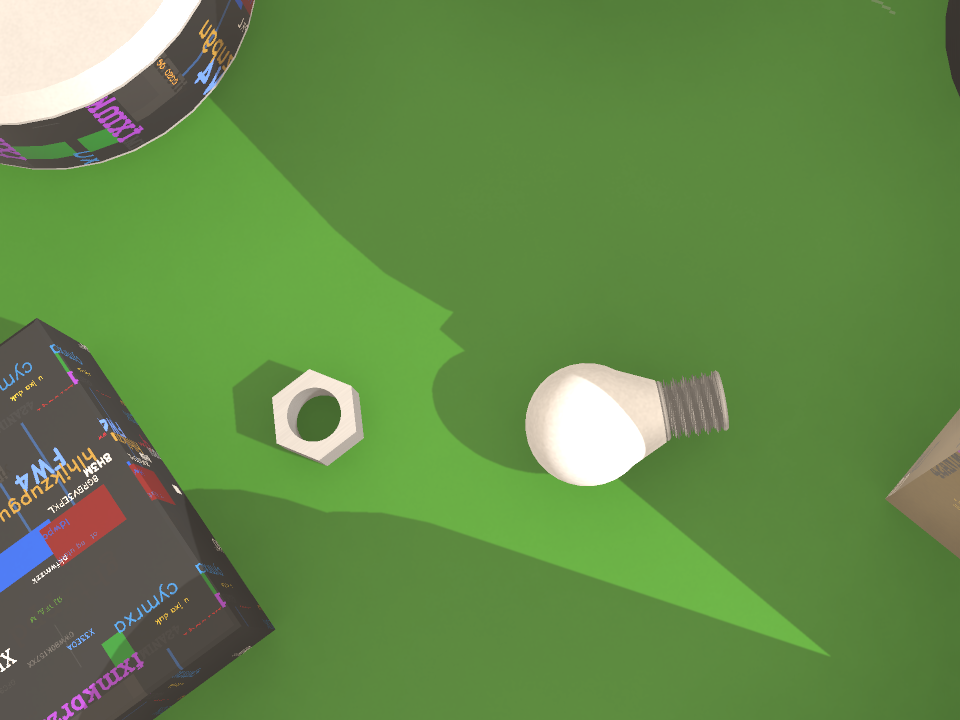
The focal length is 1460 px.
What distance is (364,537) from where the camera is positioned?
0.952 ft

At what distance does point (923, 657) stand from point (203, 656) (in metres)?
0.13

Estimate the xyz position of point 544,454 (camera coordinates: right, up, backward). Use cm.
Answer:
(1.2, -1.8, -27.2)

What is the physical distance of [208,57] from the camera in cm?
29.9

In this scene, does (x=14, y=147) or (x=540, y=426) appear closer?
(x=540, y=426)

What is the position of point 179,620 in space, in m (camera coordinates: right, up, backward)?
(-0.054, -0.047, -0.263)

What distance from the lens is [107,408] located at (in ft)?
0.93

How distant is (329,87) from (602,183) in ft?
0.20

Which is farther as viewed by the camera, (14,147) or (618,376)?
(14,147)

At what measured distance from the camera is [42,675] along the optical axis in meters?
0.26

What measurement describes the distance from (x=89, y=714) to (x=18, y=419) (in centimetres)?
5.6

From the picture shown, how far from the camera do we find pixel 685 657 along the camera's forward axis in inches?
10.99

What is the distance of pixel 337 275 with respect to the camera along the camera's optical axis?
0.991 ft

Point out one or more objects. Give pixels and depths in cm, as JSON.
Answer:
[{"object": "nut", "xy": [293, 404], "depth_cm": 29.1}]

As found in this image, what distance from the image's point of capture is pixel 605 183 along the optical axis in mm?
300

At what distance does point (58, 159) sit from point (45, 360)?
50 millimetres

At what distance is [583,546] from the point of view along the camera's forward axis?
28.5 centimetres
